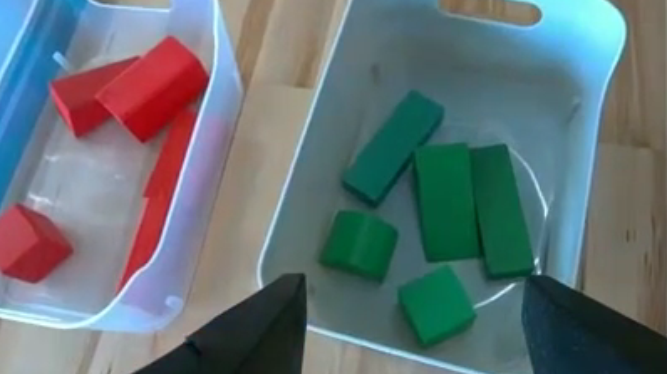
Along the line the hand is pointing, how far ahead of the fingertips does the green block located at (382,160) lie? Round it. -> The green block located at (382,160): 21 cm.
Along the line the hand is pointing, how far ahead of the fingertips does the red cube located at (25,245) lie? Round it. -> The red cube located at (25,245): 17 cm.
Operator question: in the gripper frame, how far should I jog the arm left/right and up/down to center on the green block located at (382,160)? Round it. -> It's 1 cm to the left and 3 cm down.
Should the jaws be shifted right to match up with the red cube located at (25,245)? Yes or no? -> no
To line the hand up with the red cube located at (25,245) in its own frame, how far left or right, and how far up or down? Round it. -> In the tool frame, pointing the fingers straight at the red cube located at (25,245) calls for a shift of 20 cm to the left and 7 cm down.
